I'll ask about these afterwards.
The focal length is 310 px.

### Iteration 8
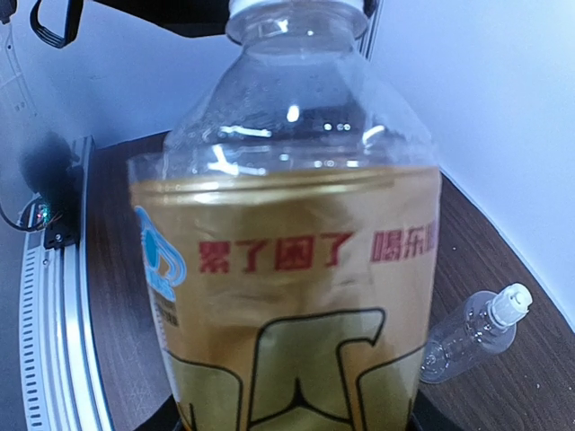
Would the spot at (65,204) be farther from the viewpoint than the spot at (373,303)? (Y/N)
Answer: Y.
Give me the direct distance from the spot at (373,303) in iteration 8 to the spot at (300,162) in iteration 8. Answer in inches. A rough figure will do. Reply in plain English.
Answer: The distance from the spot at (373,303) in iteration 8 to the spot at (300,162) in iteration 8 is 1 inch.

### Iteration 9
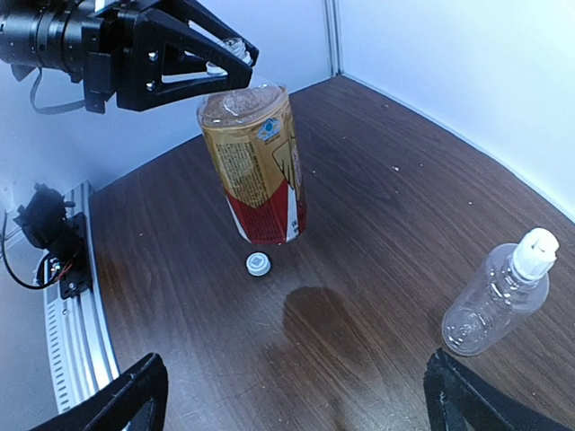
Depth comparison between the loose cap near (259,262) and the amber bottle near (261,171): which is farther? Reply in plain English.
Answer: Of the loose cap near (259,262) and the amber bottle near (261,171), the one farther from the camera is the loose cap.
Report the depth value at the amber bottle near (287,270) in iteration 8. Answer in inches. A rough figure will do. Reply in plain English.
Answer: The distance between the lens and the amber bottle near (287,270) in iteration 8 is 2 inches.
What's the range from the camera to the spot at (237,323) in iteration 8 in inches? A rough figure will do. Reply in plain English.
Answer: The spot at (237,323) in iteration 8 is at a depth of 2 inches.
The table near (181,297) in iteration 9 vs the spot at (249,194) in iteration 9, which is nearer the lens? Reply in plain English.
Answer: The table near (181,297) in iteration 9 and the spot at (249,194) in iteration 9 differ in depth, and the closer of them is the spot at (249,194) in iteration 9.
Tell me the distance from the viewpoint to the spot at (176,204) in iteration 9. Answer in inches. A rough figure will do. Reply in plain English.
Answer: Relative to the camera, the spot at (176,204) in iteration 9 sits at a depth of 20 inches.
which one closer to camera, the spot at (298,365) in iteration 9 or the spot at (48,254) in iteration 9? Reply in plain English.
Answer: When the spot at (298,365) in iteration 9 and the spot at (48,254) in iteration 9 are compared by distance to the camera, the closer is the spot at (298,365) in iteration 9.
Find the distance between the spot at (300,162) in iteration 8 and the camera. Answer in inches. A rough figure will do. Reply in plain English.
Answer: The scene depth at the spot at (300,162) in iteration 8 is 2 inches.
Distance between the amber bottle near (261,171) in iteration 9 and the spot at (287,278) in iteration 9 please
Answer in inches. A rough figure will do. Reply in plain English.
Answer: The vector from the amber bottle near (261,171) in iteration 9 to the spot at (287,278) in iteration 9 has a length of 8 inches.
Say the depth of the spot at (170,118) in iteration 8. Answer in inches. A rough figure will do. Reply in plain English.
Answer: The estimated depth of the spot at (170,118) in iteration 8 from the camera is 26 inches.
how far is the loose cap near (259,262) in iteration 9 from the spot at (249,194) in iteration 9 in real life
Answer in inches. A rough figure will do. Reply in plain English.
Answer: Measured in 3D, the distance from the spot at (249,194) in iteration 9 to the loose cap near (259,262) in iteration 9 is 7 inches.
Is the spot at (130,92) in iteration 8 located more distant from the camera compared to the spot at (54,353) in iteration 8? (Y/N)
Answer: Y.
